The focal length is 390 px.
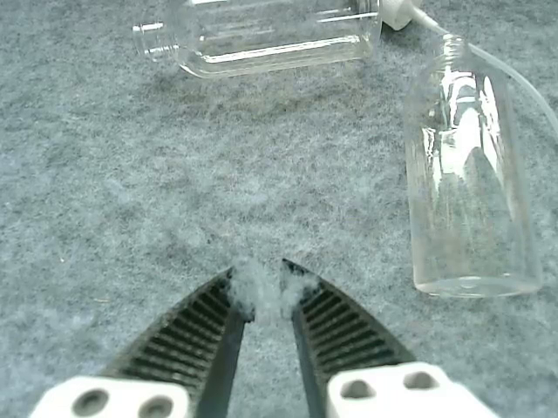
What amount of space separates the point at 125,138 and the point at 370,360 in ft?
0.513

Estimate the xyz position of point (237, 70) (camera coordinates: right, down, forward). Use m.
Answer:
(-0.022, -0.072, 0.203)

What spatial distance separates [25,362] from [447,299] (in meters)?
0.170

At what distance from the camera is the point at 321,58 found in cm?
20.4

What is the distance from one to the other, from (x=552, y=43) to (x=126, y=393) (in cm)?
24.3

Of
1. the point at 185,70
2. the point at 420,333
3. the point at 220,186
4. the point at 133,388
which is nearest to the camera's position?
the point at 133,388

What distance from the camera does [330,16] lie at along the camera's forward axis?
0.695ft

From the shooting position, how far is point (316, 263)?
166 millimetres

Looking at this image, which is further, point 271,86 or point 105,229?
point 271,86

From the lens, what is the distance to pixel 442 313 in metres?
0.158

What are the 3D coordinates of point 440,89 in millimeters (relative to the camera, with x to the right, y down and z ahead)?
(68, -51, 166)

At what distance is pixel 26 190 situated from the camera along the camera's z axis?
183mm

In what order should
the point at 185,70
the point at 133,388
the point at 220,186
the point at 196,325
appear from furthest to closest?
the point at 185,70 → the point at 220,186 → the point at 196,325 → the point at 133,388

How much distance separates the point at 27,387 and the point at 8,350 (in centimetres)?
1.7

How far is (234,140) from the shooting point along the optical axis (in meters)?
0.189

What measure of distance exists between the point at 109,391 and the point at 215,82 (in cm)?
16.1

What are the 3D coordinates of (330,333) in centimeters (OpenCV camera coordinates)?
(1.3, 3.1, 9.8)

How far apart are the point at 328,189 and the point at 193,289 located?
73 mm

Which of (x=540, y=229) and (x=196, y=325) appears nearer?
(x=196, y=325)

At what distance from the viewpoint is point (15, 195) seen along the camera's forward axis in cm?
18.2

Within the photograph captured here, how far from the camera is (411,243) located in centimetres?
16.6

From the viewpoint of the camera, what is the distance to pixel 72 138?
19.2cm
